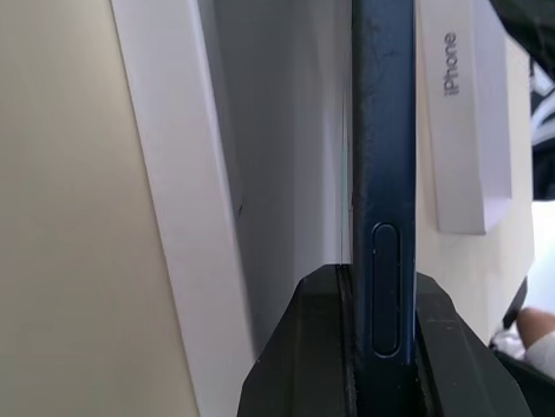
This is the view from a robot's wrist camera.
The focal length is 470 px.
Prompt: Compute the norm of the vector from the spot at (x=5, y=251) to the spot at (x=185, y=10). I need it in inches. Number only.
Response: 2.2

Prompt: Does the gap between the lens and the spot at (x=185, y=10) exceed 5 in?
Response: no

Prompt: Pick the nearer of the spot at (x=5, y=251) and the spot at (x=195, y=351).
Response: spot at (x=5, y=251)

